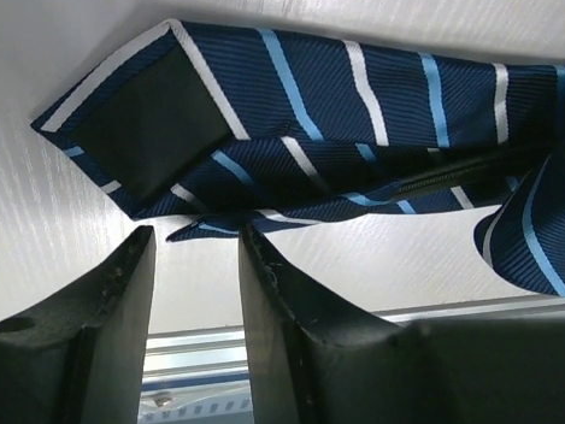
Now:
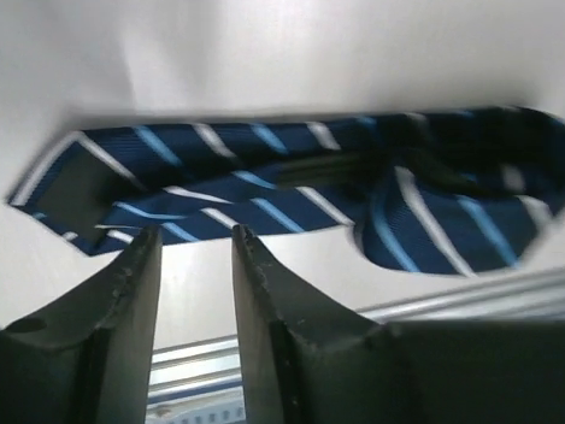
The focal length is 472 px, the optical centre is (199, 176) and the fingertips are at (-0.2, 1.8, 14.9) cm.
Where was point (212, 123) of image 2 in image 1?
[364, 43]
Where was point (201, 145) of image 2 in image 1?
[338, 74]
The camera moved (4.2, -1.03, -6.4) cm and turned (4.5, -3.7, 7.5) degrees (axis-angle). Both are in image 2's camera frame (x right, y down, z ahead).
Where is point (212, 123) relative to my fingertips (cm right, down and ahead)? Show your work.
Match in image 1: (364, 43)
Lens distortion: small
Corrected for the turn = (364, 43) rotated by (-4.5, 3.7, -7.5) degrees = (378, 57)
Parallax in x = 378 − 212 = 166 px
Pixels from centre = 378 − 199 = 179 px
Depth = (focal length × move right − pixels from centre × move ahead) ÷ parallax = (472 × 4.2 − 179 × (-6.4)) ÷ 166 = (1982.4 − (-1145.6)) ÷ 166 = 3128 ÷ 166 = 18.8 cm
Right of the camera = (x − centre x) × depth ÷ focal length = (212 − 199) × 18.8 ÷ 472 = 0.5 cm
Down from the camera = (y − centre y) × depth ÷ focal length = (123 − 176) × 18.8 ÷ 472 = -2.1 cm
Offset = (right, down, depth) − fingertips = (0.5, -2.1, 18.8) − (-0.2, 1.8, 14.9) = (0.7, -3.9, 3.9) cm
Between the fingers? no
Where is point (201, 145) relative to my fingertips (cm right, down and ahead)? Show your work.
Match in image 1: (338, 74)
Lens distortion: small
Corrected for the turn = (338, 74) rotated by (-4.5, 3.7, -7.5) degrees = (357, 91)
Parallax in x = 357 − 201 = 156 px
Pixels from centre = 357 − 199 = 158 px
Depth = (focal length × move right − pixels from centre × move ahead) ÷ parallax = (472 × 4.2 − 158 × (-6.4)) ÷ 156 = (1982.4 − (-1011.2)) ÷ 156 = 2993.6 ÷ 156 = 19.2 cm
Right of the camera = (x − centre x) × depth ÷ focal length = (201 − 199) × 19.2 ÷ 472 = 0.1 cm
Down from the camera = (y − centre y) × depth ÷ focal length = (145 − 176) × 19.2 ÷ 472 = -1.3 cm
Offset = (right, down, depth) − fingertips = (0.1, -1.3, 19.2) − (-0.2, 1.8, 14.9) = (0.3, -3.1, 4.3) cm
Between the fingers? no
